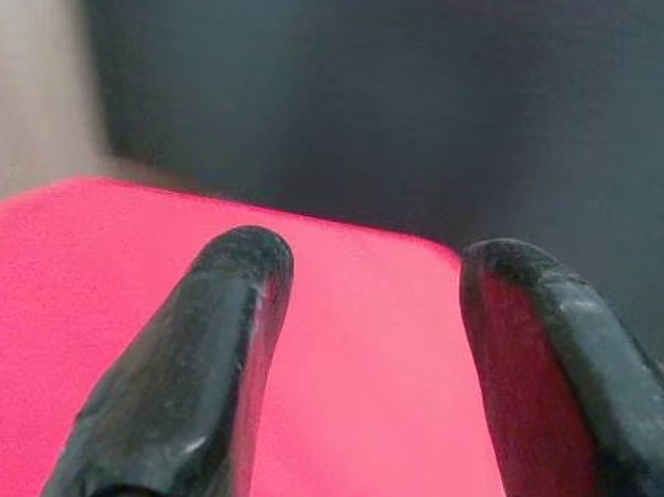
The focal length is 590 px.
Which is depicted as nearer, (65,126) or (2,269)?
(2,269)

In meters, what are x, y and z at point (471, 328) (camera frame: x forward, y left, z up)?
(0.099, -0.023, -0.013)

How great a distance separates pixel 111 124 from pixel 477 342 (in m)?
0.631

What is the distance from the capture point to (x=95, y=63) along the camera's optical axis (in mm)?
589

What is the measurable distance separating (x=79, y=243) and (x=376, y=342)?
0.502 ft

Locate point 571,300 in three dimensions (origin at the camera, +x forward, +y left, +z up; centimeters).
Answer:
(6.9, -2.8, -0.6)

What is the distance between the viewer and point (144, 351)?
63 millimetres

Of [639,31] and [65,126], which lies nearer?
[639,31]

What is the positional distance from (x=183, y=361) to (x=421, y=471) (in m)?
0.190

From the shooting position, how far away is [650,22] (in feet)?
1.254

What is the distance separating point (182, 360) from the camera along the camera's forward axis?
0.061 meters

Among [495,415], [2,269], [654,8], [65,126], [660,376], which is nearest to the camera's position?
[660,376]

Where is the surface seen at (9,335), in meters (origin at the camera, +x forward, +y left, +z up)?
(0.254, 0.138, -0.037)

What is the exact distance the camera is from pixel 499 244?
0.295ft

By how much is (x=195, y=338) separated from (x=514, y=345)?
0.040 m

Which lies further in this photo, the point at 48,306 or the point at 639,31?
the point at 639,31

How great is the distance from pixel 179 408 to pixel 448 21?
428 mm

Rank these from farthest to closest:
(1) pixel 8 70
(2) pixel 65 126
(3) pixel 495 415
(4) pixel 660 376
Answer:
(2) pixel 65 126, (1) pixel 8 70, (3) pixel 495 415, (4) pixel 660 376

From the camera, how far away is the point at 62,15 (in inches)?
21.20

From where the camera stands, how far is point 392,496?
0.727ft

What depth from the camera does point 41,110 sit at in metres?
0.558

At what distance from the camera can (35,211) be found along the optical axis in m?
0.304

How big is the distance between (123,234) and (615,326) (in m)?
0.270
